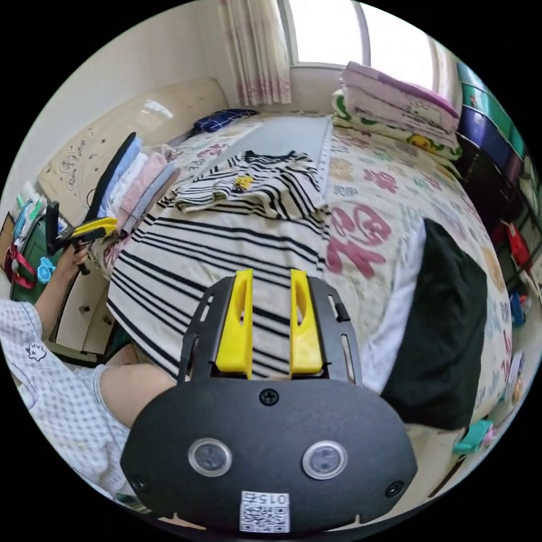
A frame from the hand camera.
Of the surface at 357,321 and the surface at 218,258, is the latter farther from the camera?
yes
Camera-to-surface at 143,302 range? [mm] Roughly is fine. Leave out the unit.
330
Can you tell how far the surface at 365,265 is from the camera? [mm] Roughly is fine. Leave out the unit.
330
